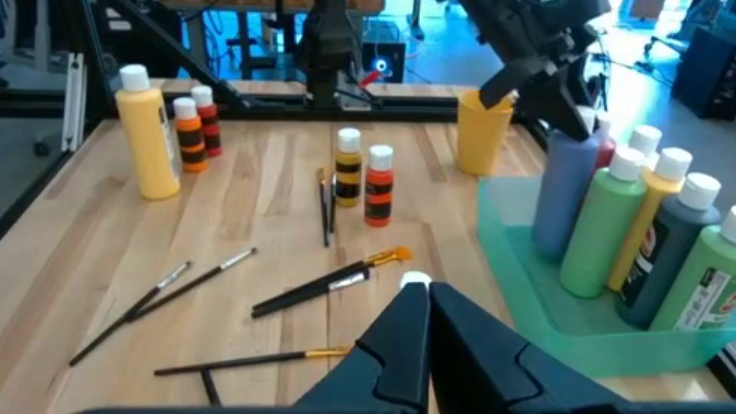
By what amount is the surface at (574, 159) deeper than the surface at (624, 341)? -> 9 centimeters
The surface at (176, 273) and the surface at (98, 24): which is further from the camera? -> the surface at (98, 24)
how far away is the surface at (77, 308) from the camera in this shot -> 47 centimeters
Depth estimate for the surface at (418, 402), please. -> 6 centimeters
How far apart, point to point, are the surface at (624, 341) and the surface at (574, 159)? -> 18 centimeters
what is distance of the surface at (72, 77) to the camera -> 74 centimeters
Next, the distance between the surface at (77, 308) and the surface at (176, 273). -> 9 centimeters
